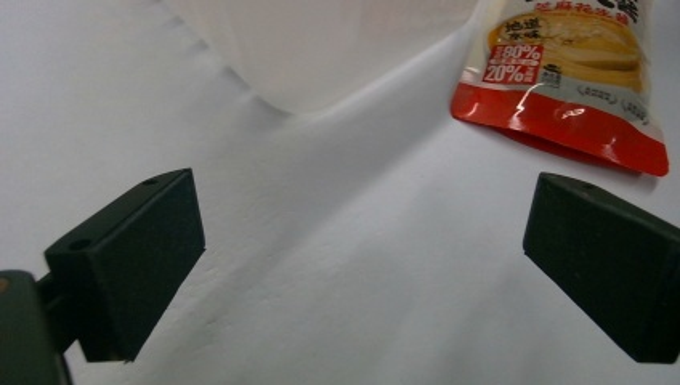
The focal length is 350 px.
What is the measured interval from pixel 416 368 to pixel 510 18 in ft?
0.590

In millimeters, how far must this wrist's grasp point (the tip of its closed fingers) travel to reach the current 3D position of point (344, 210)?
27

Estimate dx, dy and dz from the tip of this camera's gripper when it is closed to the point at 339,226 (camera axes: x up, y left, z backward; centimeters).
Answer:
(-1.1, 1.0, -2.2)

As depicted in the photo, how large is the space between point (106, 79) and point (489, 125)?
183 mm

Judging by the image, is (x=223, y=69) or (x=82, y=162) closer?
(x=82, y=162)

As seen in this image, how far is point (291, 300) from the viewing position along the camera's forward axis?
0.391 feet

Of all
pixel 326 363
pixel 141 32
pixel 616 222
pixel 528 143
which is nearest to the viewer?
pixel 616 222

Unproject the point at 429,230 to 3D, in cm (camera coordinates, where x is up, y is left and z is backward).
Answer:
(-1.4, -3.4, -13.4)

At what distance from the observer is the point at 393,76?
0.174 m

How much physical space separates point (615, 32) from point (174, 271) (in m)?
0.218

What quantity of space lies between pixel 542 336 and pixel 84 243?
0.132 m

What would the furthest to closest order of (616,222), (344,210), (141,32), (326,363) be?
(141,32)
(344,210)
(326,363)
(616,222)

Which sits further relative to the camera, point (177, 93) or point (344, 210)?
point (177, 93)

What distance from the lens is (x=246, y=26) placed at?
11.9 centimetres

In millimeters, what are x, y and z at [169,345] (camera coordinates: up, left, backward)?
(-49, 55, -111)

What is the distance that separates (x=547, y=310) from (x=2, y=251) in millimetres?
194

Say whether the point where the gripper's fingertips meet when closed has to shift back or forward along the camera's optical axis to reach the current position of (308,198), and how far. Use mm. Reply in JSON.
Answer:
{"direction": "forward", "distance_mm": 27}

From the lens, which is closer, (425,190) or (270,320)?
(270,320)

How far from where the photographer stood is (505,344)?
0.378 feet

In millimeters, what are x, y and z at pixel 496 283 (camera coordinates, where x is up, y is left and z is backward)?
(-33, -56, -125)

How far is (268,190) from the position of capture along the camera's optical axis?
14.0cm

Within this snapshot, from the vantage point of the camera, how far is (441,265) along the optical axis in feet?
0.419

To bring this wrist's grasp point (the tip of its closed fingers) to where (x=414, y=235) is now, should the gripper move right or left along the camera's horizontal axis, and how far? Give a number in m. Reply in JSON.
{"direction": "right", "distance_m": 0.019}

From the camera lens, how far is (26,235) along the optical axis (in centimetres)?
12.7

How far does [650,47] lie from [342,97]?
175 mm

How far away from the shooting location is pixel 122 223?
63mm

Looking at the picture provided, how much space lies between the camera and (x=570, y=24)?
17.4 centimetres
